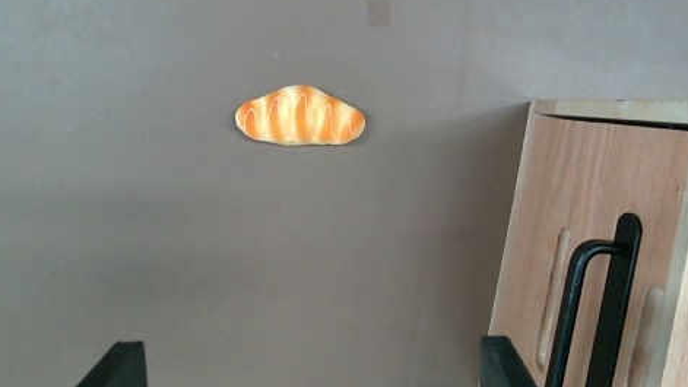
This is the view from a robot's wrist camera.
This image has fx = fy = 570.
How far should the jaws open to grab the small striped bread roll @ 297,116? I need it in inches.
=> ~2.5 in
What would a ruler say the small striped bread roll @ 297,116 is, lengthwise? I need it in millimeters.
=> ~133 mm
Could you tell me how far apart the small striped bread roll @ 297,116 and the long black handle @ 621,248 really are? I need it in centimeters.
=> ~33.4 cm
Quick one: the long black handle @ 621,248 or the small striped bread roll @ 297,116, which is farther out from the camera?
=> the small striped bread roll
